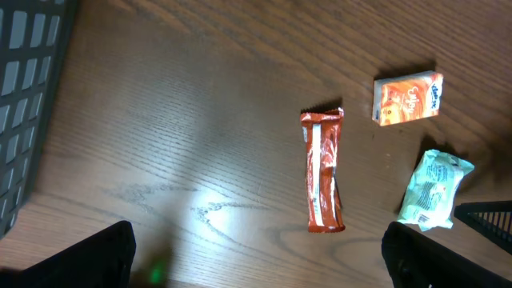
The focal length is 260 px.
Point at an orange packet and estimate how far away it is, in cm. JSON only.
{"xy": [408, 94], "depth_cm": 29.6}
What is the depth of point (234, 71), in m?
0.299
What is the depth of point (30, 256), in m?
0.355
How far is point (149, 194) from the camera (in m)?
0.341
